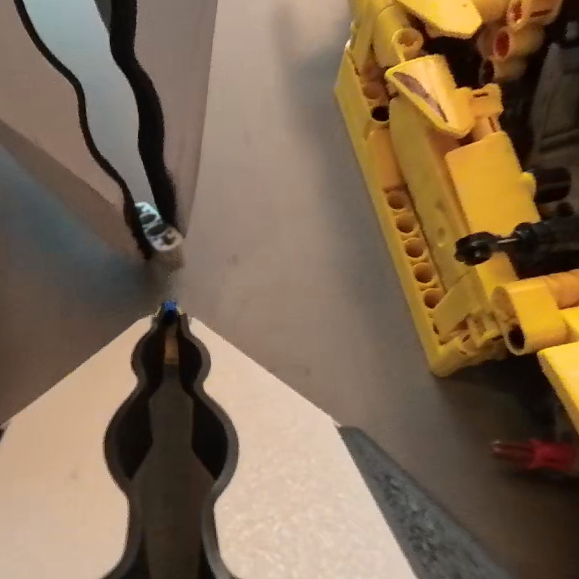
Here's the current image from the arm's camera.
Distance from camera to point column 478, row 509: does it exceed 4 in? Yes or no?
Yes
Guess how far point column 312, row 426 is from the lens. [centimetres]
10 cm
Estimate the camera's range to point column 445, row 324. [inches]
6 in
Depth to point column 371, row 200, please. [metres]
0.18 m
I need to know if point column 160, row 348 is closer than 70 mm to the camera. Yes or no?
No
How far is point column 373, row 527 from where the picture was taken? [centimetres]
8 cm
